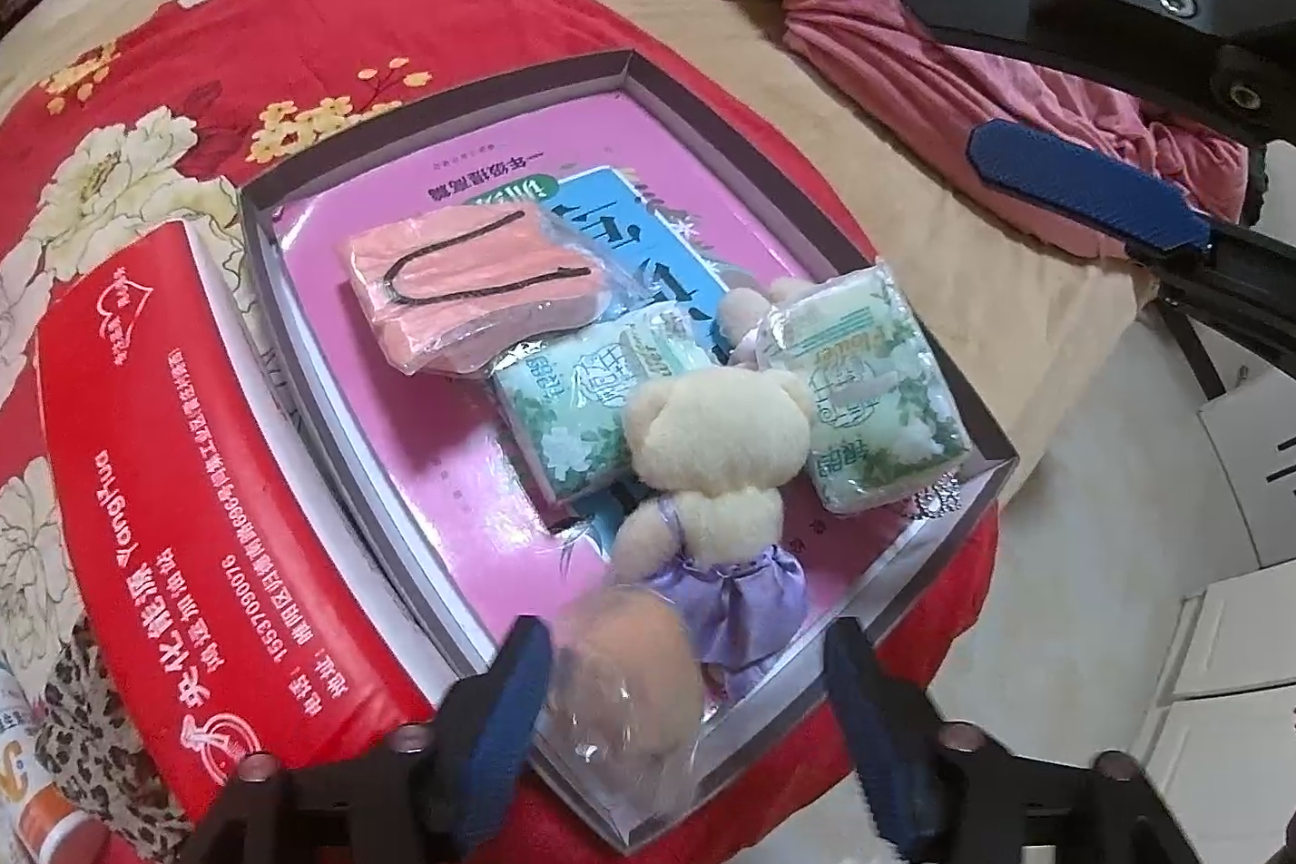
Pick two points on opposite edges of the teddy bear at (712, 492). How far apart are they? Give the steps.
Real size ≈ 9.3 cm
Opposite edges: (705, 665), (718, 367)
Size in pixels = √((718 - 705)² + (665 - 367)²) = 298 px
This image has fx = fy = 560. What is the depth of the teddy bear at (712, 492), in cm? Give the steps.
Distance from the camera = focal length · real size / size in pixels = 560 · 9.3 / 298 = 17.5 cm
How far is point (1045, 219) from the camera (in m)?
0.348
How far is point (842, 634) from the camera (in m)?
0.111
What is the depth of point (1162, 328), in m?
1.480
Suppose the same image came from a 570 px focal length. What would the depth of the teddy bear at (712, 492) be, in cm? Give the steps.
Distance from the camera = focal length · real size / size in pixels = 570 · 9.3 / 298 = 17.8 cm
